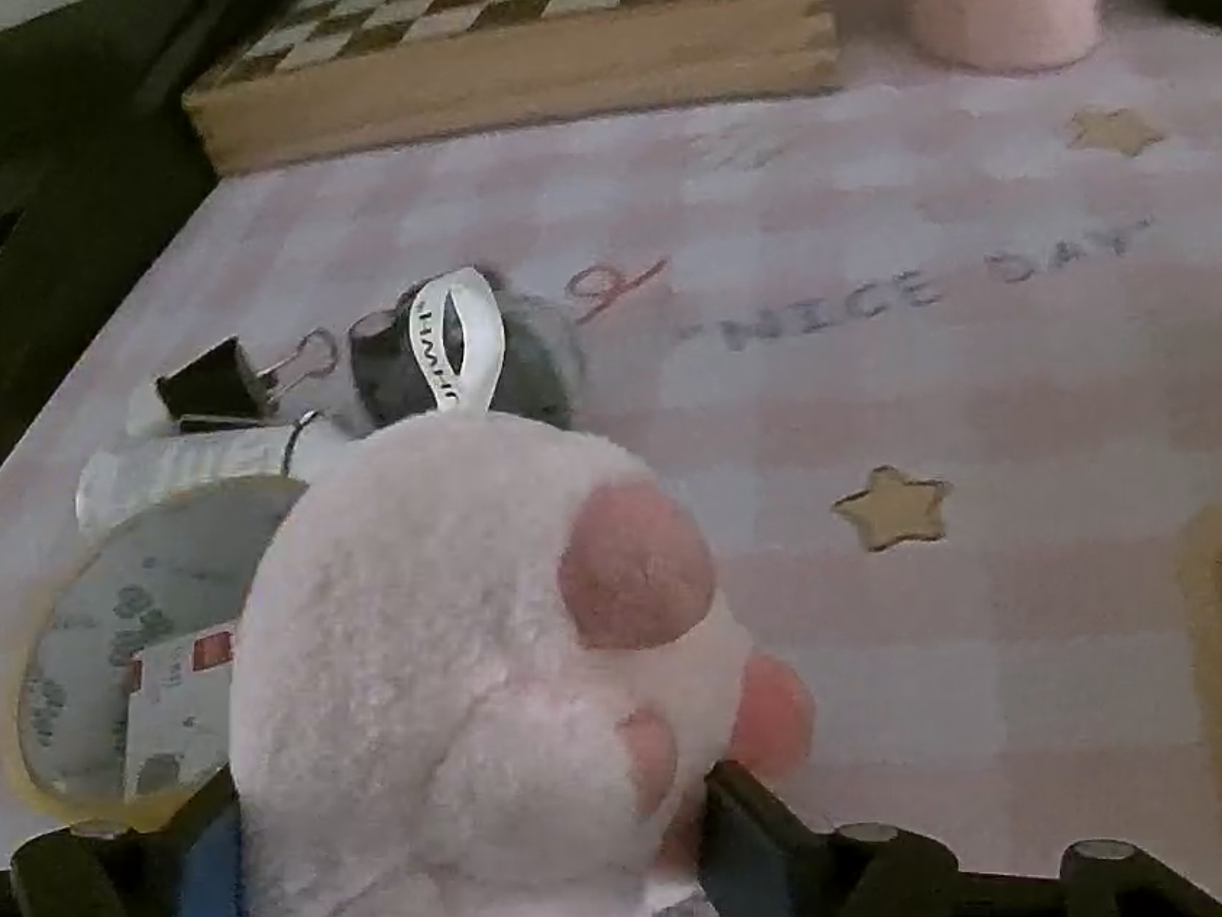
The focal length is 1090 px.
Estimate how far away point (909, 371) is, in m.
0.260
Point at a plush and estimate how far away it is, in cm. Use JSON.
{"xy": [498, 671], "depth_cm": 10.8}
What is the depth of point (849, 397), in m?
0.260
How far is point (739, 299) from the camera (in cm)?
30.0
